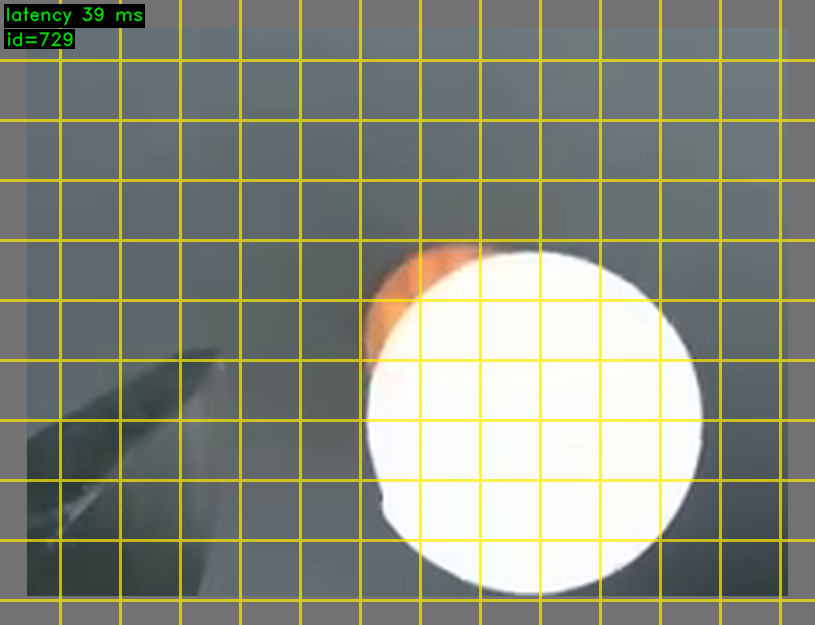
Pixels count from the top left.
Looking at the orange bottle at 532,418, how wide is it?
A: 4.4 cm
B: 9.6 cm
A: 4.4 cm
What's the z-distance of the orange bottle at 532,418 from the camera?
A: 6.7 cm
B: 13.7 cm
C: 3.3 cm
B: 13.7 cm
